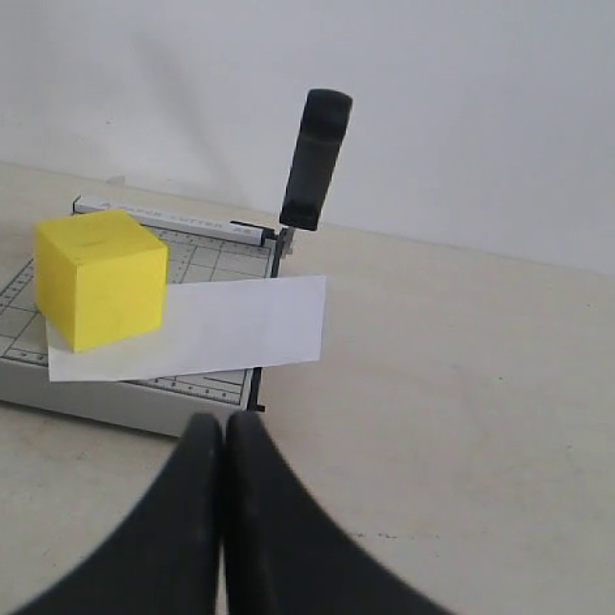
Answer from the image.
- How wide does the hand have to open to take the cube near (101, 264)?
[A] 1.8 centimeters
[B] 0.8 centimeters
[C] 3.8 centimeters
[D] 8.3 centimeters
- [D]
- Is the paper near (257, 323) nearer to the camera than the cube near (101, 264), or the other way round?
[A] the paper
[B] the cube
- [B]
